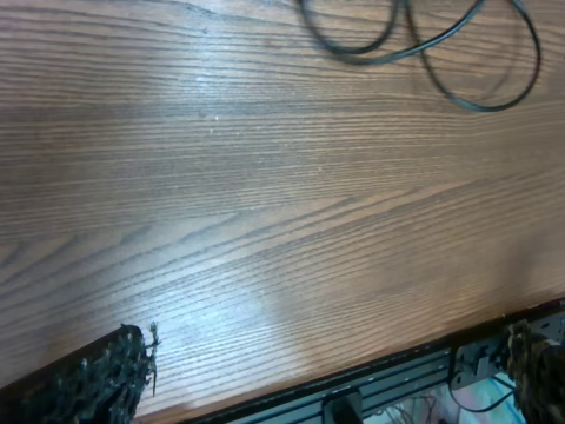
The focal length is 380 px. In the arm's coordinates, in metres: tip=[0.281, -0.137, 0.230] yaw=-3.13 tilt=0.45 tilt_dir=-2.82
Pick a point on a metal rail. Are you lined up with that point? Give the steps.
Metal rail: pixel (430, 368)
Going straight down, the gripper lands at: (207, 164)
Offset right in the image: about 0.236 m
Offset up in the image: about -0.268 m
Image right, in the arm's axes = (cos(yaw), sin(yaw)) = (cos(-3.13), sin(-3.13)) = (-1.000, -0.012)
Image up, in the arm's axes = (-sin(yaw), cos(yaw)) = (0.012, -1.000)
Move = offset right * image right + offset up * image up = 0.236 * (-1.000, -0.012) + (-0.268) * (0.012, -1.000) = (-0.239, 0.265) m
Target = tip + move = (0.281, -0.137) + (-0.239, 0.265) = (0.042, 0.128) m
Length of the move = sqrt((-0.239)^2 + 0.265^2) = 0.357 m
Lined up (within 0.02 m)? 0.357 >= 0.02, so no
